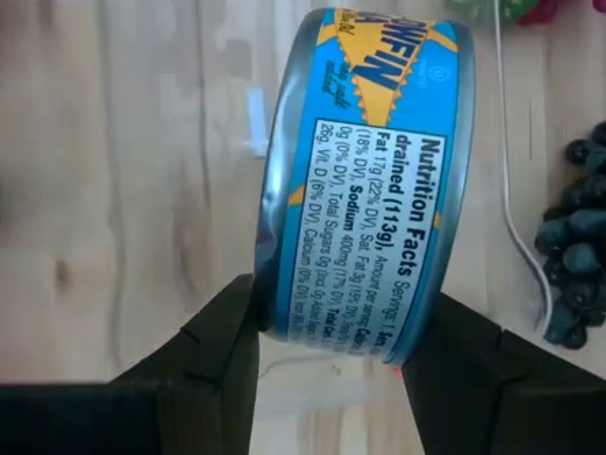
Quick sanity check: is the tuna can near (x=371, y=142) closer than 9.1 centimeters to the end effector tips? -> yes
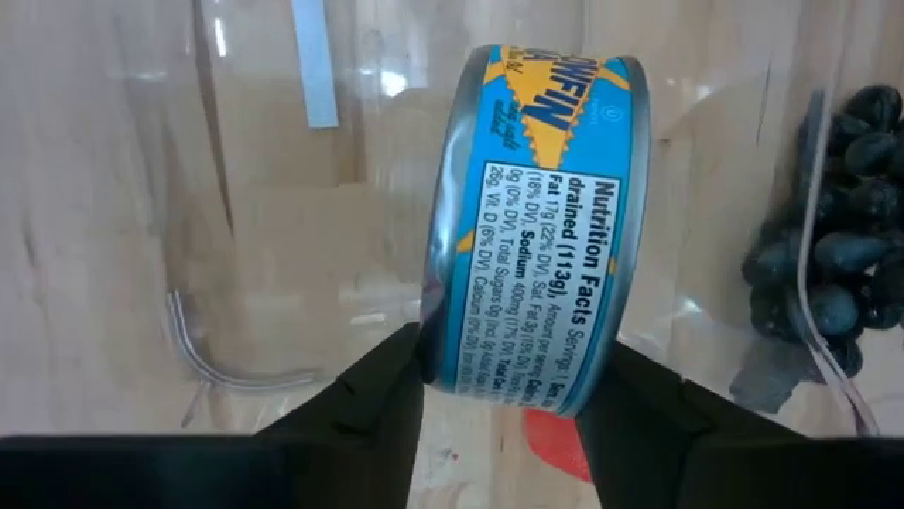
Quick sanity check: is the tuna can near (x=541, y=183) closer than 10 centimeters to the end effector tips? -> yes
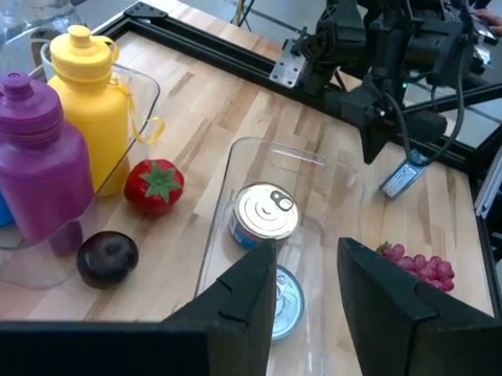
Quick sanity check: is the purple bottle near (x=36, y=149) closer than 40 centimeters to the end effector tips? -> yes
